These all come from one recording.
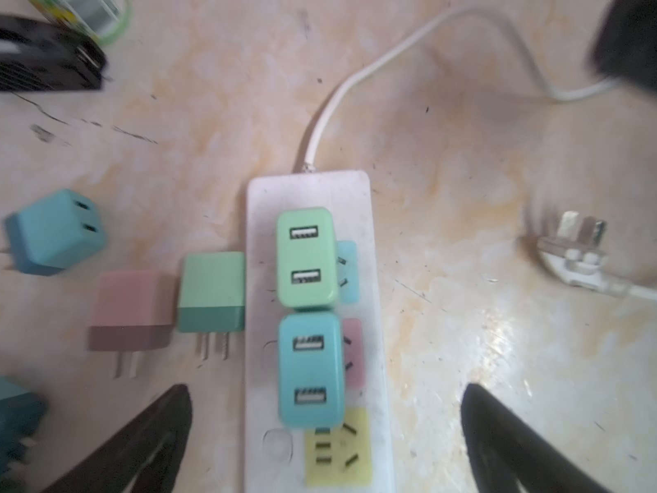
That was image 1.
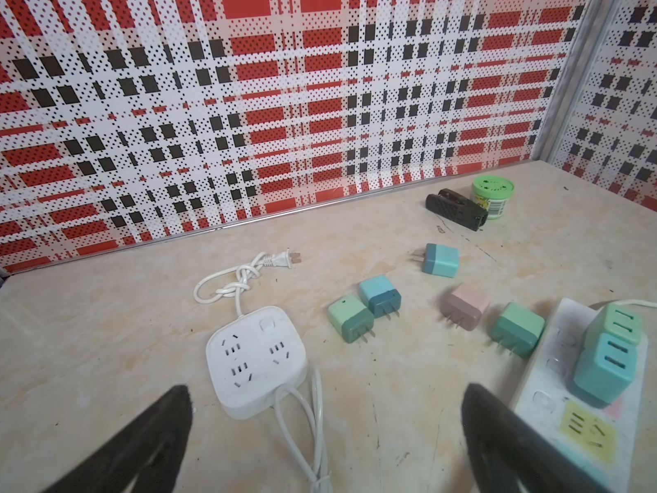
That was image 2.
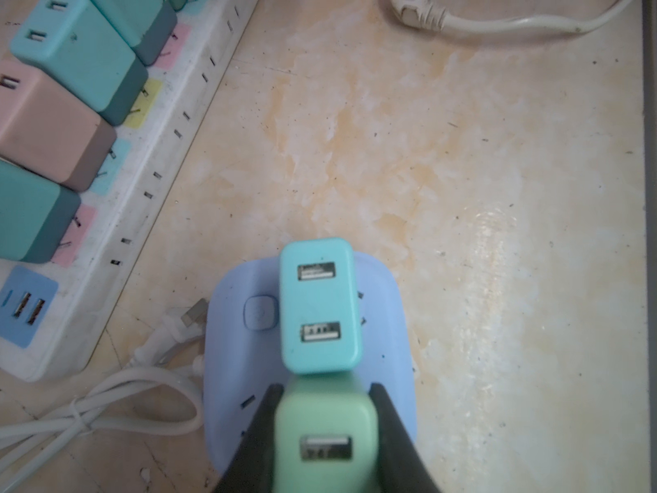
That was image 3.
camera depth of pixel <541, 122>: 17.6 cm
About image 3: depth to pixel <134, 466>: 15.4 cm
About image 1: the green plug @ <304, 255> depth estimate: 11.7 cm
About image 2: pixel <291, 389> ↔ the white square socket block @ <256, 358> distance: 4.8 cm
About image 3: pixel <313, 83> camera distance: 19.8 cm
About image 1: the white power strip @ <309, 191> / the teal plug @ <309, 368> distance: 9.8 cm
